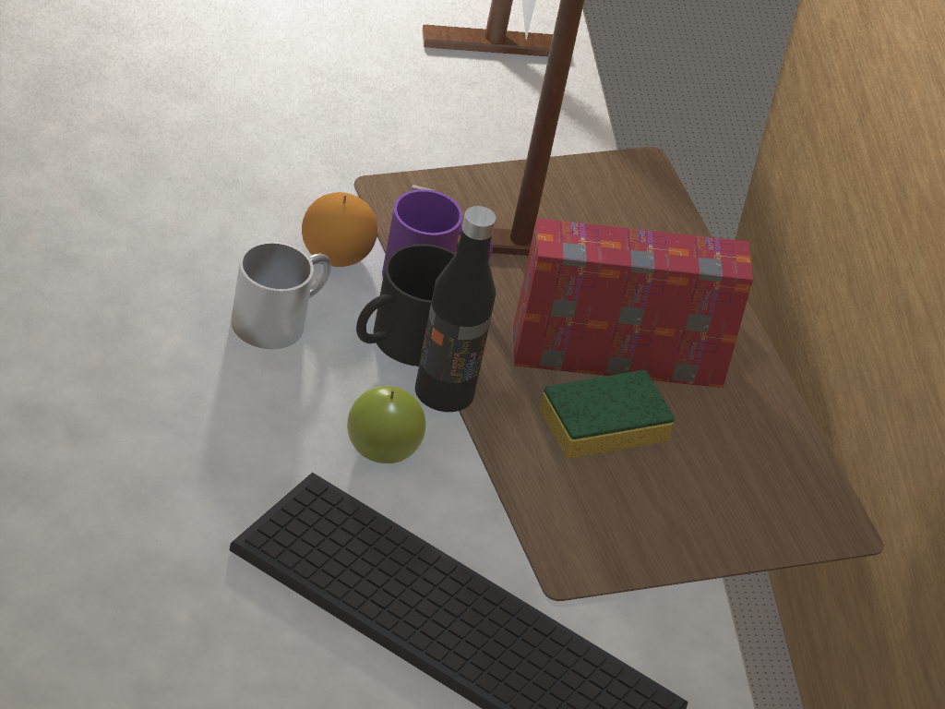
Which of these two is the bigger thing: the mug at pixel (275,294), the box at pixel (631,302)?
the box
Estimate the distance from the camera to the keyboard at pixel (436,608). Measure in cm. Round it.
about 336cm
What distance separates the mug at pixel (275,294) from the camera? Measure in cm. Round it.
about 356cm
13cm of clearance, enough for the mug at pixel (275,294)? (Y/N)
Y
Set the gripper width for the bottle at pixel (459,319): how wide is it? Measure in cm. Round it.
about 6cm
